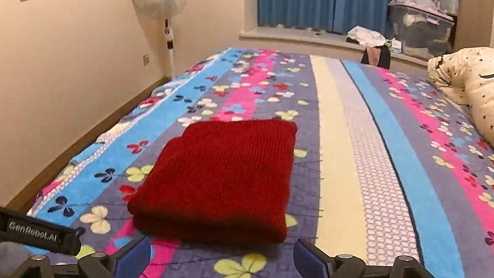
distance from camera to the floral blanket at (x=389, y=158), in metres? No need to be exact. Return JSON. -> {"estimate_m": 0.64}
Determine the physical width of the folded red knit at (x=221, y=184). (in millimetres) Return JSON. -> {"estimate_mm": 241}
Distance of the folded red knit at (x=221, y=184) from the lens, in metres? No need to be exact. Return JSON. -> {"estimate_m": 0.44}
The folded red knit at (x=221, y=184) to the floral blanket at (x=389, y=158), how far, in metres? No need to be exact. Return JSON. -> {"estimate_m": 0.50}
